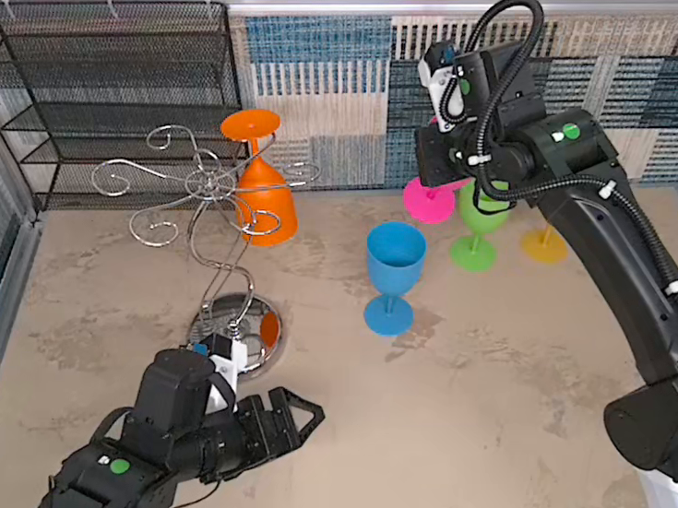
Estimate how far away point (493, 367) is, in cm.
102.1
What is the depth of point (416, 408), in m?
0.97
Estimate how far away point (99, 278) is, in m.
1.13
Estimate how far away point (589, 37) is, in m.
1.07
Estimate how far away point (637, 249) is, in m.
0.57
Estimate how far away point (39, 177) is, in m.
1.22
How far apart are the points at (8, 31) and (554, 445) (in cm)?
94.1
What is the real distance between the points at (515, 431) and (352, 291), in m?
0.32
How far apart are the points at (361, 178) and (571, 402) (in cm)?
53.0
